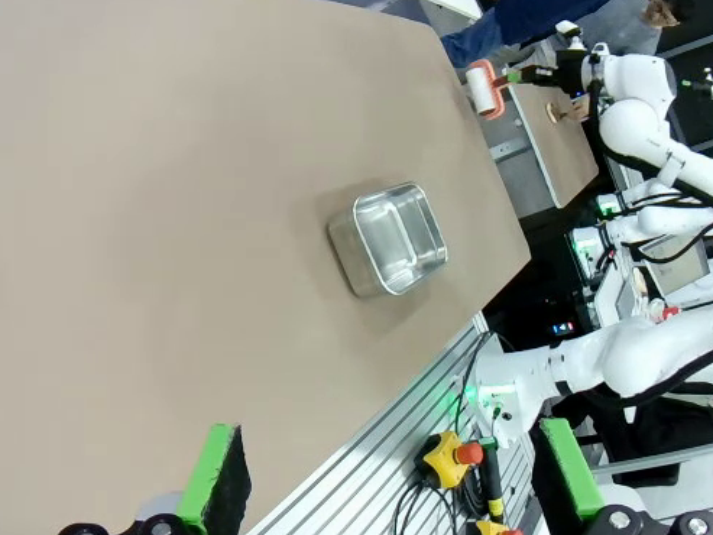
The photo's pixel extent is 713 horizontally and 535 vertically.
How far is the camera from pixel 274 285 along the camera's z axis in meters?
0.555

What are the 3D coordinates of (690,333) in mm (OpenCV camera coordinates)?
(606, 115, 814)

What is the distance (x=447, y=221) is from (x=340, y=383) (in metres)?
0.417

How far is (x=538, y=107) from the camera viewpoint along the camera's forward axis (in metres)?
2.132

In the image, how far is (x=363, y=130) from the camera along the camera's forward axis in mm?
779

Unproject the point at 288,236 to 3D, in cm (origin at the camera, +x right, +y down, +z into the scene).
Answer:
(-7.7, -3.6, 59.3)

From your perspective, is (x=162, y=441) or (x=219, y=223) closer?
(x=162, y=441)

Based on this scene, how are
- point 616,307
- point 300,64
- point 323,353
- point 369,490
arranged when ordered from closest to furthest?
1. point 323,353
2. point 300,64
3. point 369,490
4. point 616,307

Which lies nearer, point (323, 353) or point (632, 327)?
point (323, 353)

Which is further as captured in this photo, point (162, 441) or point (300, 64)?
point (300, 64)

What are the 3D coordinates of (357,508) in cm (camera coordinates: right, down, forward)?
(-0.1, 36.9, 74.9)

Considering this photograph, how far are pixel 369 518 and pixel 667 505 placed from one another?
2613 mm

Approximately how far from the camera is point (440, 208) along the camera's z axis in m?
0.888

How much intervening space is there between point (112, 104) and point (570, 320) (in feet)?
7.747

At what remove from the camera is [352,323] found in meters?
0.634

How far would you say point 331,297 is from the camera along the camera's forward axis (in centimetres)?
62.0

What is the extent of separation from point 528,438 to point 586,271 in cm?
103.5

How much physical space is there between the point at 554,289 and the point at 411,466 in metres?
1.518

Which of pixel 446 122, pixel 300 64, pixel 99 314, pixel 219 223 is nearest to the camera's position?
pixel 99 314

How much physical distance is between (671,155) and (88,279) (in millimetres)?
879

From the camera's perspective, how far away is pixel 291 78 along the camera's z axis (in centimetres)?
67.9

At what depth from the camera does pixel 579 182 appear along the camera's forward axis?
7.608ft

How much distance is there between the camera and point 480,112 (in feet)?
3.641
